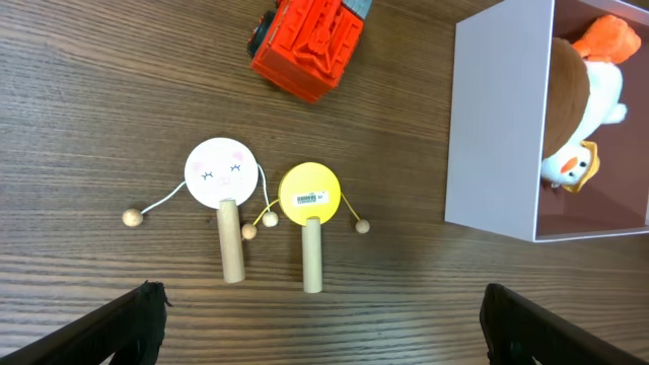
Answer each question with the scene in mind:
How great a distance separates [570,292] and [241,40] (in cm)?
47.9

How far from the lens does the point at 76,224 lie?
207mm

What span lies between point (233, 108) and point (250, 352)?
18.8 centimetres

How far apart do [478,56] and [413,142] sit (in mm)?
90

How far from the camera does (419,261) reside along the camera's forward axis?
315 millimetres

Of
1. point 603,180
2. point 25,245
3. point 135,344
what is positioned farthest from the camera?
point 603,180

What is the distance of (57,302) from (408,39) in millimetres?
330

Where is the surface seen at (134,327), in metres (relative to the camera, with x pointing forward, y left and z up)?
(0.080, 0.047, -0.036)

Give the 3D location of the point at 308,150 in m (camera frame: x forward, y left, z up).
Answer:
(0.264, 0.013, 0.026)

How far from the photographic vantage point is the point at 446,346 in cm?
33.8

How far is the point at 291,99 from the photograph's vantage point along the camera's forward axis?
255 mm

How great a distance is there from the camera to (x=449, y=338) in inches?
13.34

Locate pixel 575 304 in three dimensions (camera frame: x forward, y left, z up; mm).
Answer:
(420, -324, -157)

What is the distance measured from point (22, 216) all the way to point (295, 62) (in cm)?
18.8

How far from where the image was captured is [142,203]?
22.1 cm

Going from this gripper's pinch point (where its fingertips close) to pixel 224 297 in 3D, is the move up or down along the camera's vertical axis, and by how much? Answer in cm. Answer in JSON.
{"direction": "down", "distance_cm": 5.2}

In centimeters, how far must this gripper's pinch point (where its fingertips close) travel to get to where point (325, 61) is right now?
13.8

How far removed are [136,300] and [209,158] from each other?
0.155m

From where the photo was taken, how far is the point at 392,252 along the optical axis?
30.2cm

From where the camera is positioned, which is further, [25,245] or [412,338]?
[412,338]

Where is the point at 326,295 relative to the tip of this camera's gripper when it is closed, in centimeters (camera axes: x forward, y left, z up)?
(18.4, -0.2, -6.2)

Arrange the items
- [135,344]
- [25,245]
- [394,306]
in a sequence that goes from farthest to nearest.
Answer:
[394,306] > [25,245] > [135,344]

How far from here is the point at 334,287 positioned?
28.2cm

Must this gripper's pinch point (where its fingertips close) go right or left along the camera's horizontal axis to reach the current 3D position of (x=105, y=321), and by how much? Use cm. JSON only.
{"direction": "left", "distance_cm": 4.6}

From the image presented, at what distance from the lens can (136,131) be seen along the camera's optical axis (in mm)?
216

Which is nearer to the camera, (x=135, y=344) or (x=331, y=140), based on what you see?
(x=135, y=344)
